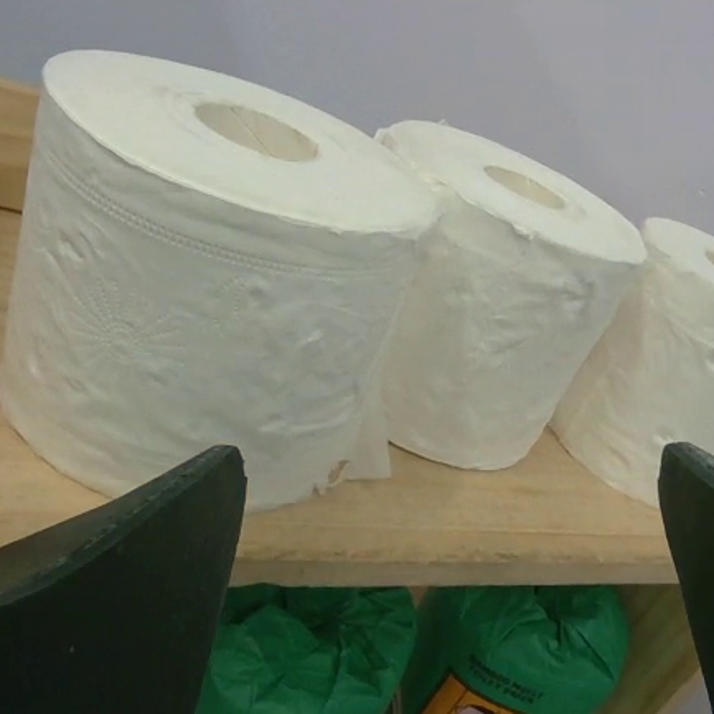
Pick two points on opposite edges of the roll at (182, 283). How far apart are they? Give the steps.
Physical size ≈ 10.3 cm
Endpoints: (17, 259), (395, 316)
Size in the image = sqrt((395 - 17)^2 + (316 - 259)^2) = 382 px
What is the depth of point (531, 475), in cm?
30.5
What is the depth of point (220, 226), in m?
0.165
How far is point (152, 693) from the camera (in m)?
0.104
